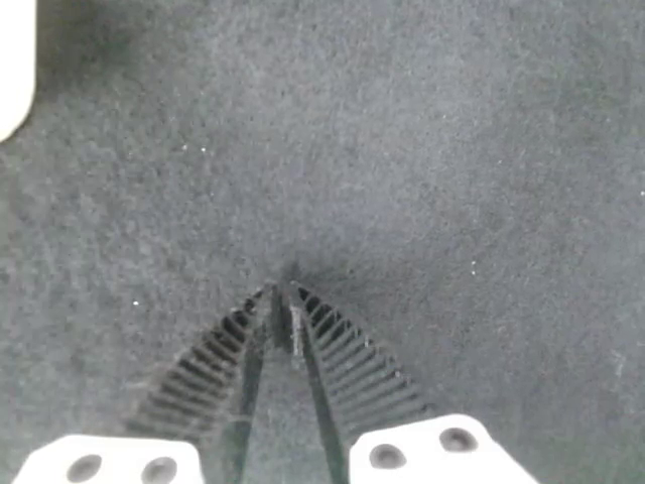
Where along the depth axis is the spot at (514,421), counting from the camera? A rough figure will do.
~14 cm.
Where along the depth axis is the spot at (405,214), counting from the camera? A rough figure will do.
~13 cm.
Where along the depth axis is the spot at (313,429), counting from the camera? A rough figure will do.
~13 cm.
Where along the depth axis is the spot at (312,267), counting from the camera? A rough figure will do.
~13 cm.
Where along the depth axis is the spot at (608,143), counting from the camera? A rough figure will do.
~13 cm.
